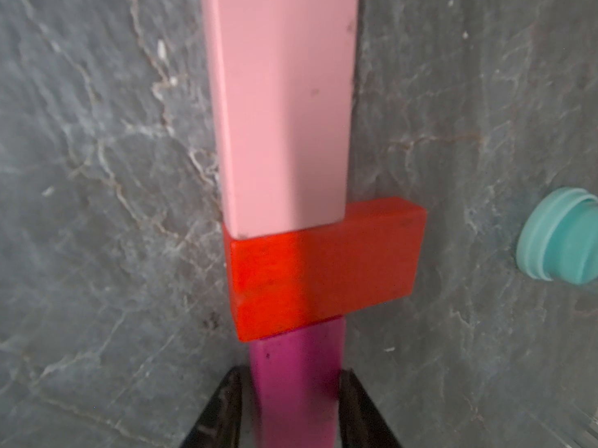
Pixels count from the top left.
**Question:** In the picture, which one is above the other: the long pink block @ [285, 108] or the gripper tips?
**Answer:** The long pink block @ [285, 108]

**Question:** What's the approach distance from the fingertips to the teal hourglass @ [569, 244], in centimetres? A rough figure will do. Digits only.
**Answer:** 4

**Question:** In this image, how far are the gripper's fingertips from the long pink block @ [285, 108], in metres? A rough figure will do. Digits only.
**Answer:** 0.08

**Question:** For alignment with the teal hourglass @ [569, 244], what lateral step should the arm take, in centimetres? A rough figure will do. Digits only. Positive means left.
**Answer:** -12

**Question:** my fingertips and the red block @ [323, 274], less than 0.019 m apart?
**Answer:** No

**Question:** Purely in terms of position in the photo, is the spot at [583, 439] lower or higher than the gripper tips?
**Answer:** Lower

